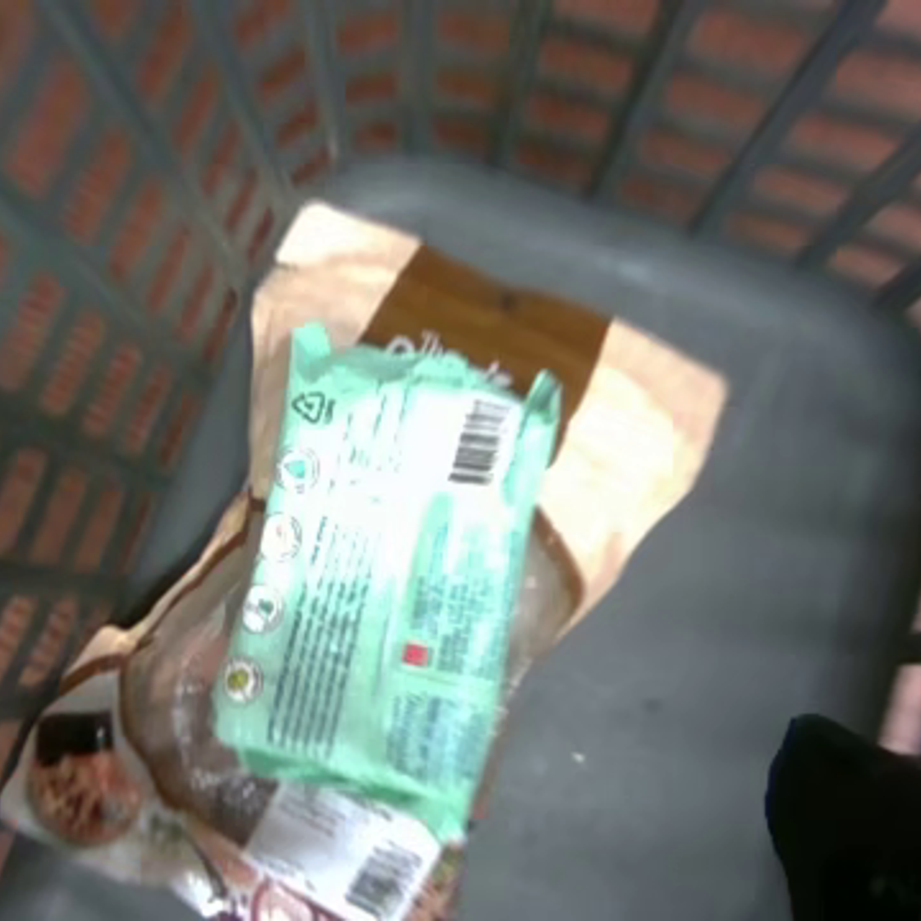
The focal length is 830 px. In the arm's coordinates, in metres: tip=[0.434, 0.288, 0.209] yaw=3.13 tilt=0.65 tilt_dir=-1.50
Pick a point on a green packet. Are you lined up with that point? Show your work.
Green packet: at (372, 635)
Going straight down, the gripper lands at: (373, 681)
Error right in the picture ~ -0.001 m
Error up in the picture ~ 0.012 m
Picture right, in the arm's axes = (cos(yaw), sin(yaw)) = (cos(3.13), sin(3.13)) = (-1.000, 0.012)
Picture up, in the arm's axes = (-sin(yaw), cos(yaw)) = (-0.012, -1.000)
Move = error right * picture right + error up * picture up = -0.001 * (-1.000, 0.012) + 0.012 * (-0.012, -1.000) = (0.001, -0.012) m
New position = tip + move = (0.434, 0.288) + (0.001, -0.012) = (0.435, 0.276) m
Length of the move = sqrt(0.001**2 + (-0.012)**2) = 0.012 m
Lined up (within 0.02 m)? 0.012 < 0.02, so yes
